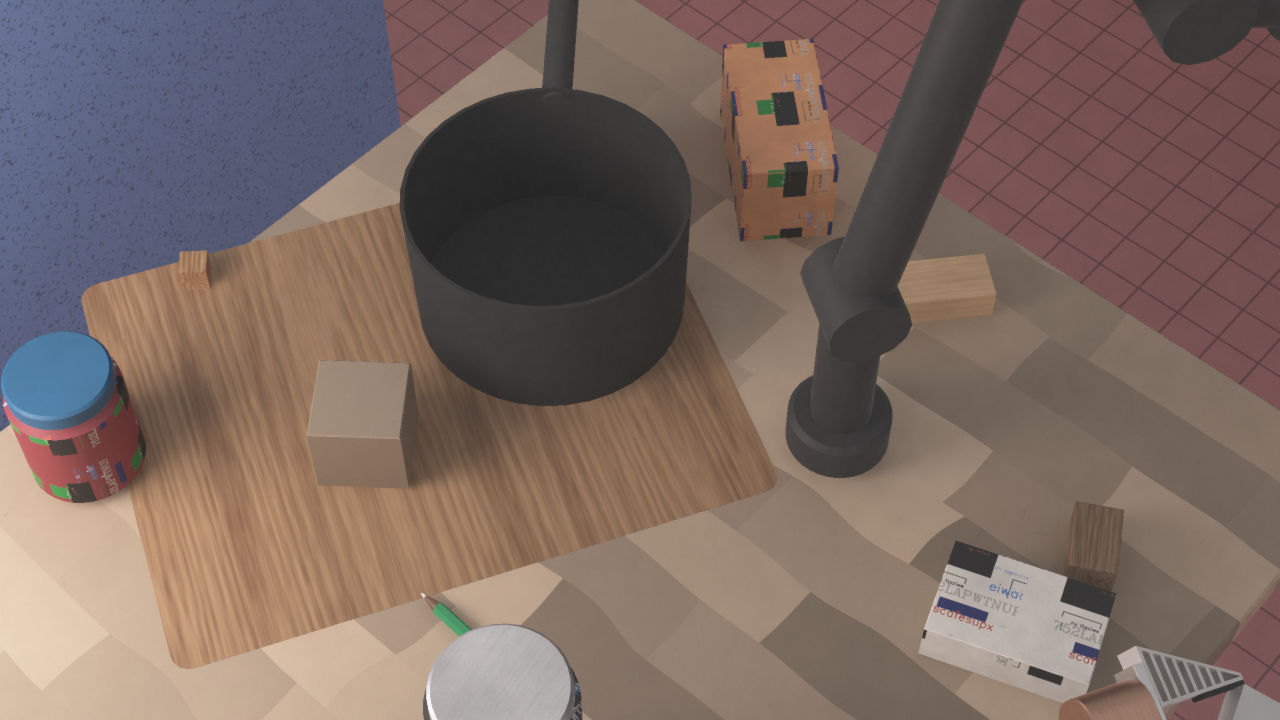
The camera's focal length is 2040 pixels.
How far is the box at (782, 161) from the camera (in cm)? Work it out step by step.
Real size ≈ 14.9 cm
Opposite edges: (764, 42), (794, 236)
Apparent size = sqrt((794 - 764)^2 + (236 - 42)^2) = 196 px
Depth = focal length * real size / apparent size = 2040 * 14.9 / 196 = 155.1 cm
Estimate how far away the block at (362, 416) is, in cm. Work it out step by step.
Real size ≈ 8.5 cm
Opposite edges: (360, 486), (365, 362)
Apparent size = sqrt((365 - 360)^2 + (486 - 362)^2) = 124 px
Depth = focal length * real size / apparent size = 2040 * 8.5 / 124 = 139.8 cm
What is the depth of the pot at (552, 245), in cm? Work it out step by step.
Real size ≈ 22.7 cm
Opposite edges: (462, 110), (640, 376)
Apparent size = sqrt((640 - 462)^2 + (376 - 110)^2) = 320 px
Depth = focal length * real size / apparent size = 2040 * 22.7 / 320 = 144.7 cm
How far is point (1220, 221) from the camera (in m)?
2.519
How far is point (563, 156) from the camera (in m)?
1.508
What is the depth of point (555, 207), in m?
1.536
